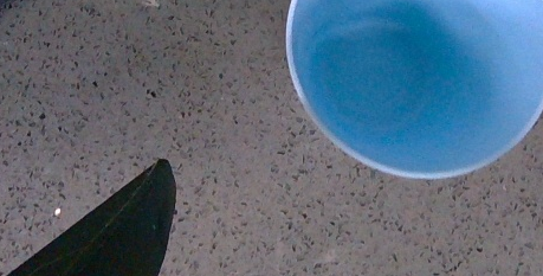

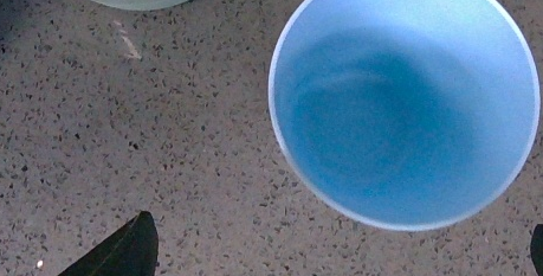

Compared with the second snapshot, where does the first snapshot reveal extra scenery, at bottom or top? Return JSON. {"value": "bottom"}
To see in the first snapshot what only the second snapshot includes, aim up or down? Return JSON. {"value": "up"}
